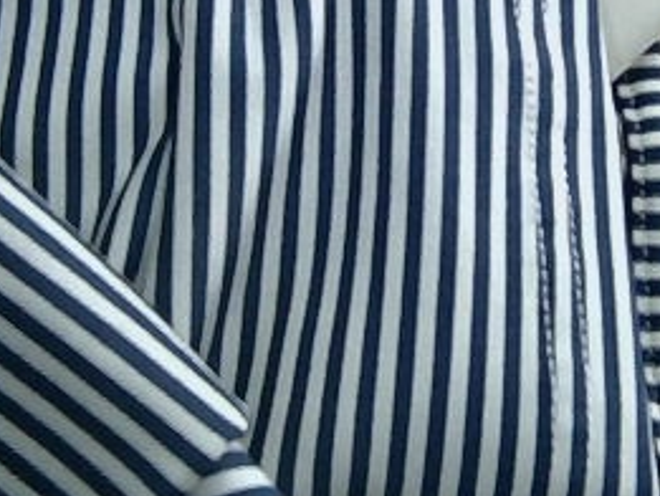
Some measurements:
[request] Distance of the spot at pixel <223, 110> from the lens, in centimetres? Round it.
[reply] 21 cm
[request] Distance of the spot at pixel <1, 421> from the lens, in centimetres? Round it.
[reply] 18 cm
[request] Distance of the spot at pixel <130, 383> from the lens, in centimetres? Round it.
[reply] 18 cm
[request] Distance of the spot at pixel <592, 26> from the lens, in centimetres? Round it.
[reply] 23 cm
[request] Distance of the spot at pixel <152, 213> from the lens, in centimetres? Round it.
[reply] 21 cm
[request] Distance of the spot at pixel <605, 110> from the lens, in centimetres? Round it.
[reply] 22 cm
